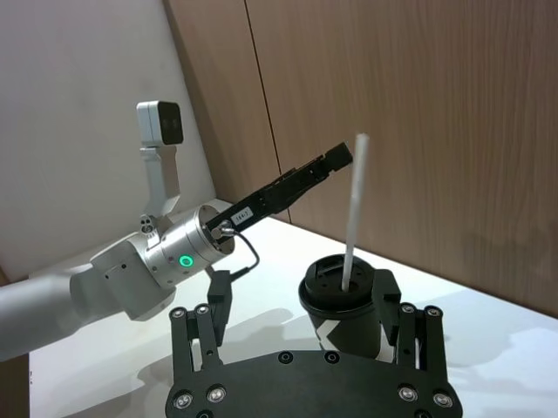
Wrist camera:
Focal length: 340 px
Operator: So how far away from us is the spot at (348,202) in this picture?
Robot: Around 57.8 centimeters.
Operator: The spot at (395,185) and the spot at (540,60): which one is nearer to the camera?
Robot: The spot at (540,60).
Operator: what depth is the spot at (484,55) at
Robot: Around 33.3 centimeters.
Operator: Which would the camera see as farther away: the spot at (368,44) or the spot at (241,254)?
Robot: The spot at (241,254).
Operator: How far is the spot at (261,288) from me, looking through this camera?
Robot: Around 54.6 centimeters.
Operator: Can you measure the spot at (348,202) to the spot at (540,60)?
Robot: Around 32.4 centimeters.
